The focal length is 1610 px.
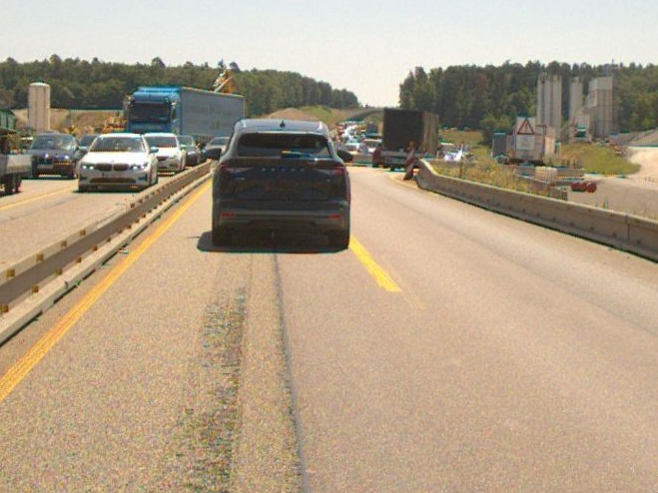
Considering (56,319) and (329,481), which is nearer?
(329,481)

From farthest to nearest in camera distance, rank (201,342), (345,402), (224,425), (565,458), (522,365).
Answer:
(201,342)
(522,365)
(345,402)
(224,425)
(565,458)

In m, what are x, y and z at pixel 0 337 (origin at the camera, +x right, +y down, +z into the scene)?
(-2.26, 0.60, 11.17)

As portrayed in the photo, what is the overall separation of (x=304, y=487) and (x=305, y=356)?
3.99 m

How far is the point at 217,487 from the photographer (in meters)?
7.06

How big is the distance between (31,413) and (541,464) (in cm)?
289

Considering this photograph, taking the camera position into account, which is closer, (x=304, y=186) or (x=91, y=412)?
(x=91, y=412)

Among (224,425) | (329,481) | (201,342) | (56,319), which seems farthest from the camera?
(56,319)

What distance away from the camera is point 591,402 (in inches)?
370

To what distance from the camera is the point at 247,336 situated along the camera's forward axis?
11.9 m

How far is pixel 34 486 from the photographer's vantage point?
275 inches

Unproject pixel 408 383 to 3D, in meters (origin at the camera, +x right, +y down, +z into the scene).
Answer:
(0.49, 0.79, 9.91)

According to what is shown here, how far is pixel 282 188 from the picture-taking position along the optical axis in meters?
19.8

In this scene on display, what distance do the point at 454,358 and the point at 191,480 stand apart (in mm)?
4271

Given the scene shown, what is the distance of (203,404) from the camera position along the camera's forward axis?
9018 mm

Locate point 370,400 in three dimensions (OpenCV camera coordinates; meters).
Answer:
(0.24, 0.83, 9.27)

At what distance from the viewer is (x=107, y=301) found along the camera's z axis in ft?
46.6

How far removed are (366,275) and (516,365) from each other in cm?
642

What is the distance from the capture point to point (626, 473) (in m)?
7.48

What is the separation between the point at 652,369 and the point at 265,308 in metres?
3.92

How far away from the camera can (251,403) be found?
9045mm

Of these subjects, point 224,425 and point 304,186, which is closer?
point 224,425

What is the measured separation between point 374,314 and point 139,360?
3.29 m
